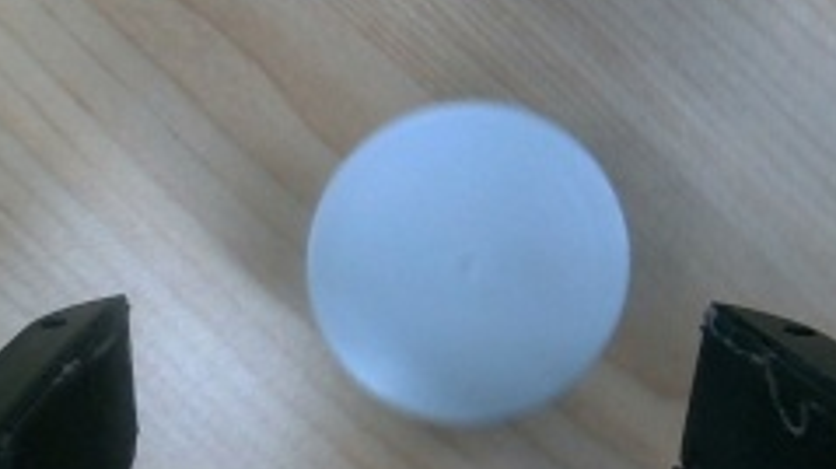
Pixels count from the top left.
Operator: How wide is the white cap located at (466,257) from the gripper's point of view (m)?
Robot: 0.040m
